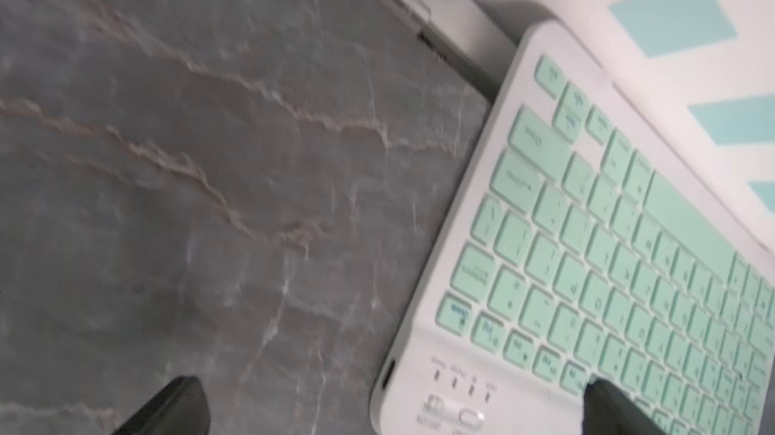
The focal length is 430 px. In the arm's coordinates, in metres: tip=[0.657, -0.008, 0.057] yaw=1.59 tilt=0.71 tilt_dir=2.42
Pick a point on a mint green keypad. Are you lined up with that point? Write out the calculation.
Mint green keypad: at (595, 282)
Where the gripper would land if it went straight down: (329, 348)
Offset right in the image ≈ 0.120 m
Offset up in the image ≈ 0.005 m
Image right, in the arm's axes = (cos(yaw), sin(yaw)) = (cos(1.59), sin(1.59)) = (-0.019, 1.000)
Image up, in the arm's axes = (-sin(yaw), cos(yaw)) = (-1.000, -0.019)
Move = offset right × image right + offset up × image up = 0.120 × (-0.019, 1.000) + 0.005 × (-1.000, -0.019) = (-0.007, 0.120) m
Goal = tip + move = (0.657, -0.008) + (-0.007, 0.120) = (0.650, 0.112) m
Length of the move = √((-0.007)² + 0.120²) = 0.120 m
Lined up (within 0.02 m)? 0.120 ≥ 0.02, so no
